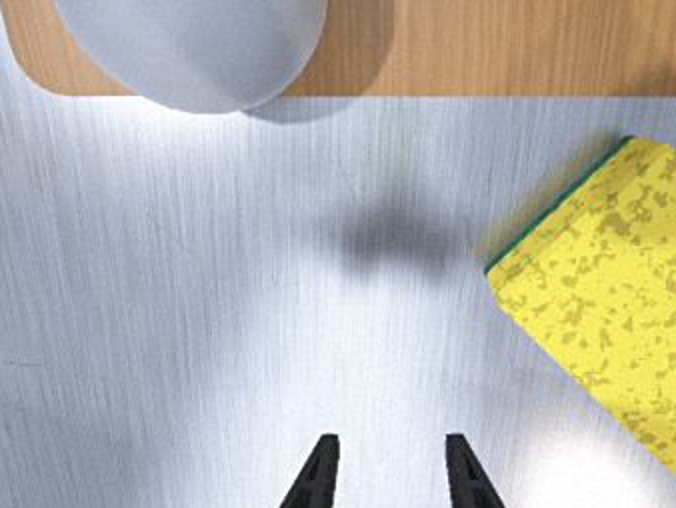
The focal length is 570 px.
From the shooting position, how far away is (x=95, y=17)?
14.1 centimetres

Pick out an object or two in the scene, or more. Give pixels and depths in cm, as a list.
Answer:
- sponge (659, 307): 17.7 cm

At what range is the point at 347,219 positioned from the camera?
0.212 meters

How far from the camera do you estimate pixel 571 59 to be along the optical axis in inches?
7.45

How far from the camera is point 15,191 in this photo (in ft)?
0.726

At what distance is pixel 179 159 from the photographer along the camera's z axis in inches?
8.35

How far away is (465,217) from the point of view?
0.207m

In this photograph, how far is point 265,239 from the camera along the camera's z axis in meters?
0.217

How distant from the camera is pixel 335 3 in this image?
0.633ft
